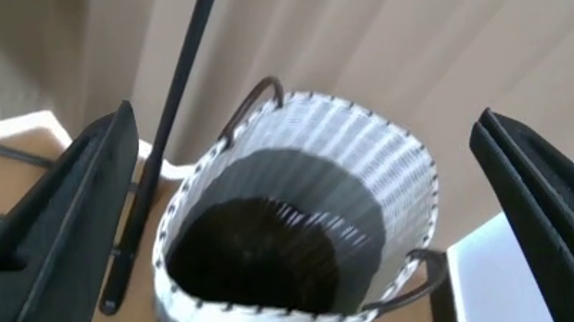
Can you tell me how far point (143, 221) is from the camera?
1.04 meters

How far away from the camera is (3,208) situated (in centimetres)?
96.3

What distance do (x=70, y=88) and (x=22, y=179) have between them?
22.9 cm

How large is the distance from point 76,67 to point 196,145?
1.084 feet

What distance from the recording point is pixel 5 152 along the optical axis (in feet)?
3.34

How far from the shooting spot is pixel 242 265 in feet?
3.49

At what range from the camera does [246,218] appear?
1061mm

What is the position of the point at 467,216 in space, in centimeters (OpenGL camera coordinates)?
(45.6, -14.2, -119.6)

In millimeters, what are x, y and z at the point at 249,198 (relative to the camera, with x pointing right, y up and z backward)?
(-82, -83, -1030)

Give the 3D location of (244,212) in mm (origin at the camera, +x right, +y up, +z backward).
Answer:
(-97, -116, -1047)

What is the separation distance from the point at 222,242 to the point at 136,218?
0.651ft

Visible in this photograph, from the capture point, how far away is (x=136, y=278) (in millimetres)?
995

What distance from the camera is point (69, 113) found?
3.635 feet

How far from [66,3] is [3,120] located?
385 mm

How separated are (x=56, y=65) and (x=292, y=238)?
0.66m

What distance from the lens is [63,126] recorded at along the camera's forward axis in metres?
1.12

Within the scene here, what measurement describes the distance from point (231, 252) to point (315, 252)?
197 millimetres

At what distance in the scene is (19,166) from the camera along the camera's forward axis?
102.3cm
